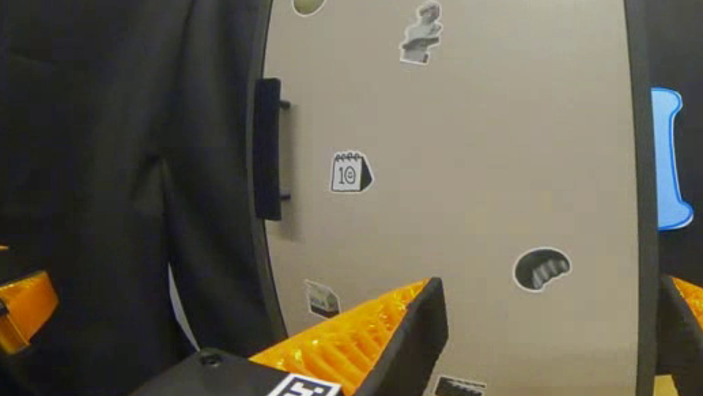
Query: Range to the surface at (632, 274) (centimetres)? Answer in JSON.
Result: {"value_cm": 28.9}
Query: How far away does the cabinet near (469, 147) sit from the point where this was shot (centimetres)? Answer in JSON.
Result: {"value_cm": 34.2}
Query: how far away is the surface at (588, 300) from the camera in this shot
Use centimetres. Answer in JSON.
Result: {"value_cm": 31.1}
Query: What's the camera depth reading for the surface at (351, 55) (centimetres)? Answer in JSON.
Result: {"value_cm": 39.1}
Query: Find which of the surface at (351, 80) and the surface at (569, 188) lies farther from the camera. Answer in JSON.
Result: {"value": "surface at (351, 80)"}
Query: Find the depth of the surface at (502, 110). Use centimetres. Answer in JSON.
Result: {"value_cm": 32.4}
Query: If you measured straight from the surface at (351, 55) to the cabinet near (469, 147) with a ruler, what would you get (centimetres)? Answer in JSON.
Result: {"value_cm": 15.2}
